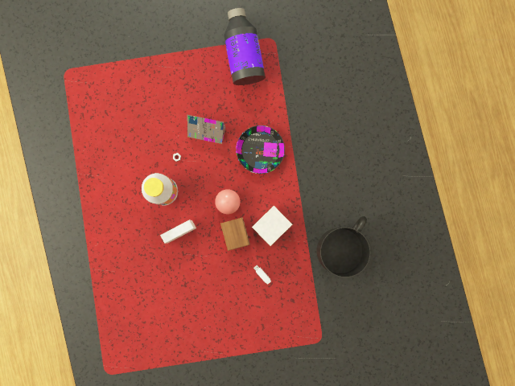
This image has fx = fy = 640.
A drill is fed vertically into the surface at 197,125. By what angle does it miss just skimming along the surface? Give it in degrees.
29
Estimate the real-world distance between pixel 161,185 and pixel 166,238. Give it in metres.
0.108
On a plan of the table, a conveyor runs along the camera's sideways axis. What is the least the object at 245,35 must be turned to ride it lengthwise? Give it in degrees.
79
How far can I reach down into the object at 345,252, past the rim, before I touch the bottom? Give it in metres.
0.078
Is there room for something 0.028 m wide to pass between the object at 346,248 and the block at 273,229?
yes
